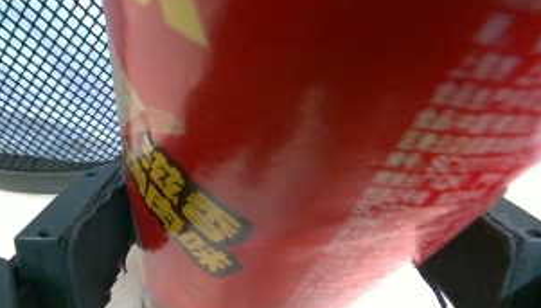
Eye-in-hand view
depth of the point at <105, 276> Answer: From the viewpoint of this photo, the point at <105, 276> is 3.0 inches away.
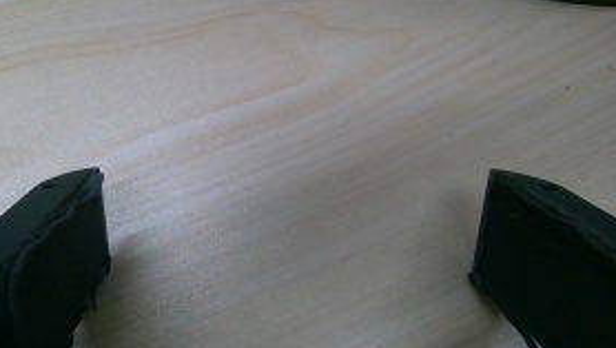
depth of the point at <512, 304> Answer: From the viewpoint of this photo, the point at <512, 304> is 3.4 inches away.
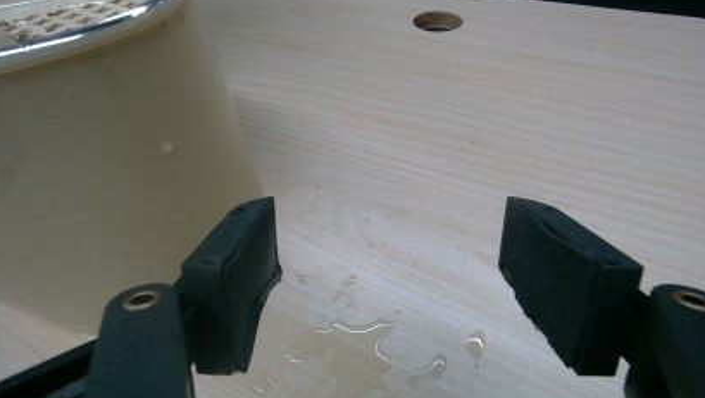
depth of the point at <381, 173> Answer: From the viewpoint of this photo, the point at <381, 173> is 9.3 inches away.
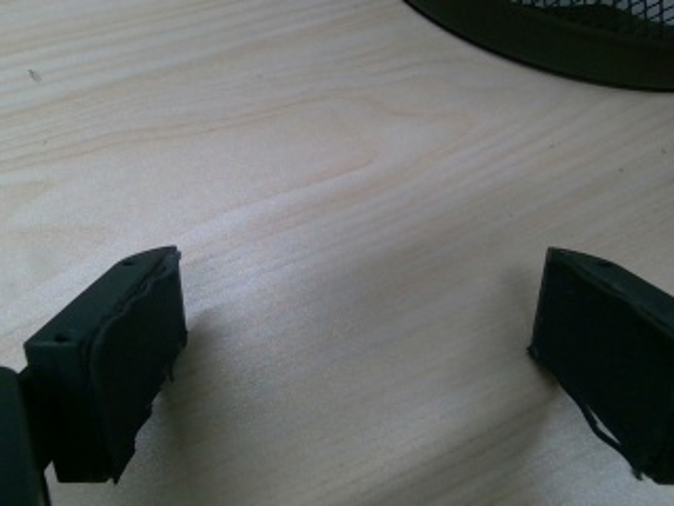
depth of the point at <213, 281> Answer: From the viewpoint of this photo, the point at <213, 281> is 4.4 inches away.
